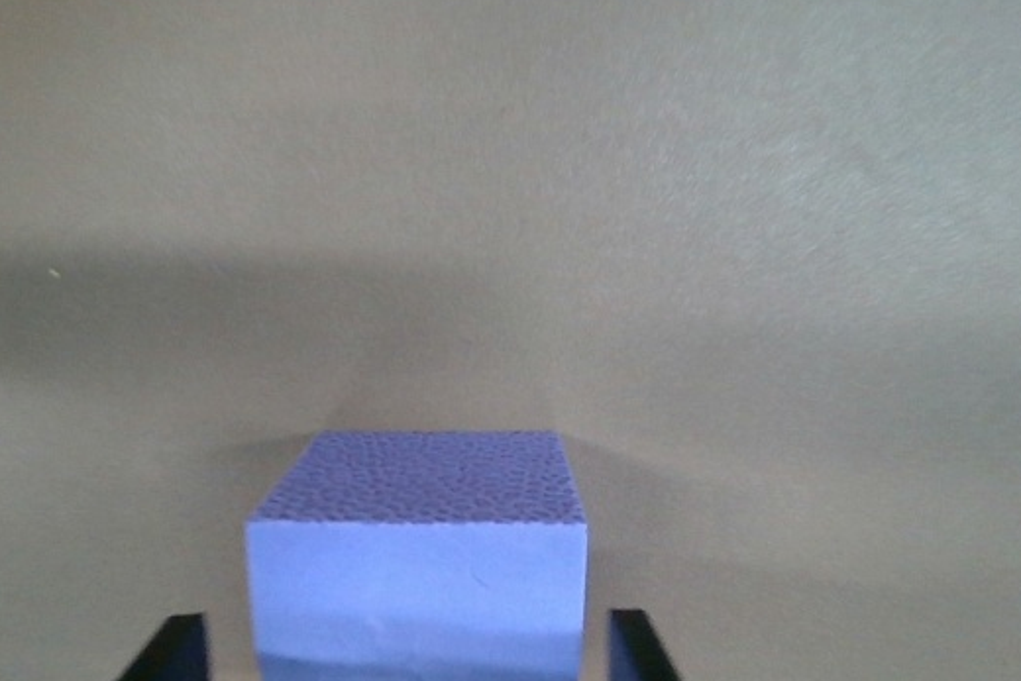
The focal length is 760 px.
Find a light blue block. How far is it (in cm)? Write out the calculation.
Location: (417, 558)
Edges: (254, 627), (582, 627)
Size in the image = 582 - 254 = 328 px
Actual size: about 5.7 cm
Distance = focal length * actual size / size in the image = 760 * 5.7 / 328 = 13.2 cm
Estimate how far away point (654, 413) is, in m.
0.184
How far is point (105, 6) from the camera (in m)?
0.175
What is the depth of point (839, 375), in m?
0.181
